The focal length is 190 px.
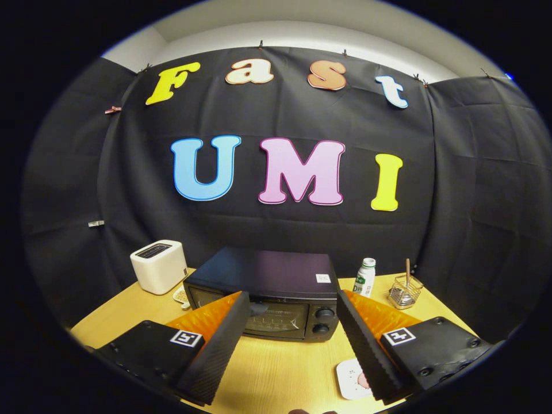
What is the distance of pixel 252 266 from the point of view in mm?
414

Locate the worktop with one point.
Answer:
[279, 367]

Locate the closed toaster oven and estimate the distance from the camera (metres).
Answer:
[268, 287], 0.322 metres

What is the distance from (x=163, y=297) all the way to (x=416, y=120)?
1496 mm

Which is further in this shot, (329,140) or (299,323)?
(329,140)

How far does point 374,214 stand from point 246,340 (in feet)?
2.532

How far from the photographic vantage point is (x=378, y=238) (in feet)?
2.633

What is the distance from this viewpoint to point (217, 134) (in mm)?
736

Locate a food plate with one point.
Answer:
(351, 379)

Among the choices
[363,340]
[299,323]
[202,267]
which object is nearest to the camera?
[363,340]

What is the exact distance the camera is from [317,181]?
76.5 cm

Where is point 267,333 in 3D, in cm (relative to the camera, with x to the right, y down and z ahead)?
(-3.0, 32.5, 33.3)

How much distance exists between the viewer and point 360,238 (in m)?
0.799

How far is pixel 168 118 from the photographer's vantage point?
0.715 metres

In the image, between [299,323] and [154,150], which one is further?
[154,150]

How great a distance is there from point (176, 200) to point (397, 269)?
3.913 feet

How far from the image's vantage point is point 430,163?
76.2 cm

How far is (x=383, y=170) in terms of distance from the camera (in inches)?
30.07

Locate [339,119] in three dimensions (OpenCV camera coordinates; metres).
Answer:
(0.276, -0.459, 0.737)

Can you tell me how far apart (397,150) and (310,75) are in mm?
619
